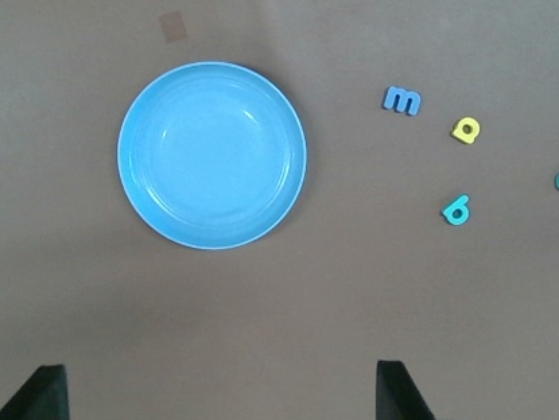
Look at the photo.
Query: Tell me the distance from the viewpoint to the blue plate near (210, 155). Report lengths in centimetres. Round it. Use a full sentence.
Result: The z-distance from the camera to the blue plate near (210, 155) is 56cm.
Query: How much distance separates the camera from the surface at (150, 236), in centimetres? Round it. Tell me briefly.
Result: From the lens, the surface at (150, 236) is about 58cm away.
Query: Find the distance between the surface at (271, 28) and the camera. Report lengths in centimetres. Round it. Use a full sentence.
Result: The photo places the surface at (271, 28) at a depth of 54cm.
